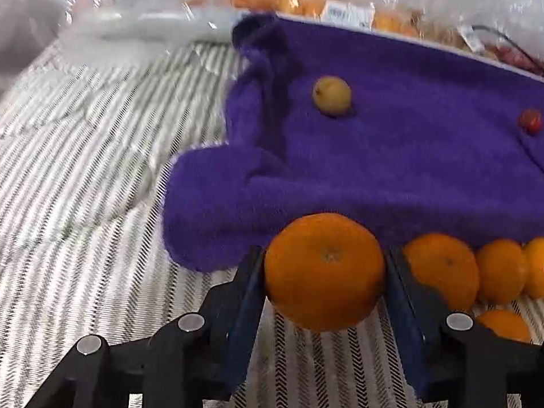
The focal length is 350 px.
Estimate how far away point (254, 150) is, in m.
0.15
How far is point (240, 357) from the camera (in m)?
0.07
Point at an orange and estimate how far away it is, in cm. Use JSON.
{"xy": [324, 263], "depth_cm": 10.2}
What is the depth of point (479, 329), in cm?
7.2
